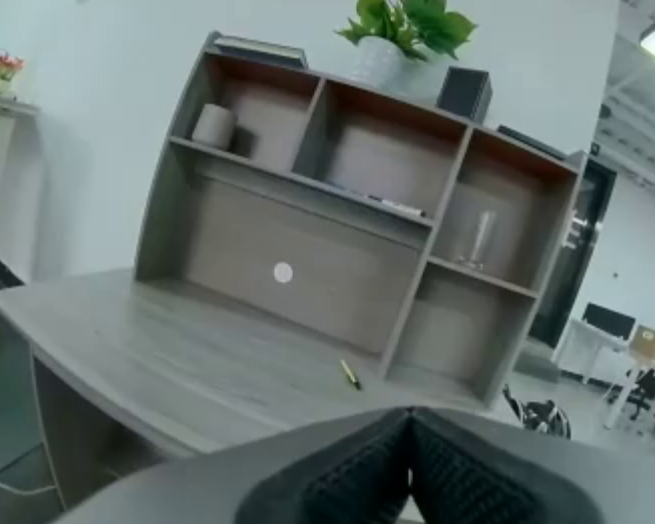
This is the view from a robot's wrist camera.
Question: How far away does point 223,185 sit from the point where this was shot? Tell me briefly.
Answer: From where the picture was taken, point 223,185 is about 76.4 cm away.

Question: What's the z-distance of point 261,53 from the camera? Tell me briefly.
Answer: Along the camera's viewing axis, point 261,53 is 55.3 cm out.

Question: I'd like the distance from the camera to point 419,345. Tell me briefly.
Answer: Point 419,345 appears at a camera distance of 68.8 cm.

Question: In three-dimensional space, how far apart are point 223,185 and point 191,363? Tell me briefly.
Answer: Point 223,185 and point 191,363 sit about 45.6 cm from each other.

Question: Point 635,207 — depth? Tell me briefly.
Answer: The estimated depth of point 635,207 from the camera is 234.5 cm.

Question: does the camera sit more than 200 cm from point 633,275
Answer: yes

